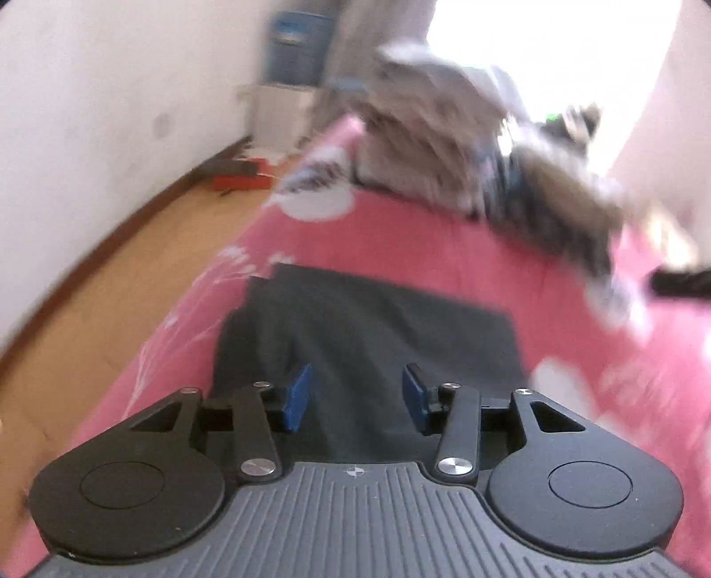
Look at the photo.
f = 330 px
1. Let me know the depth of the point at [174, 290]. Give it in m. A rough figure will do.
0.84 m
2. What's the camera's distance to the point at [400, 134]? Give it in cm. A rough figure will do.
41 cm
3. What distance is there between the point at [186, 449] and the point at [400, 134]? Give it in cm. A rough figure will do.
44 cm
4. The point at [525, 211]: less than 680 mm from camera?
yep
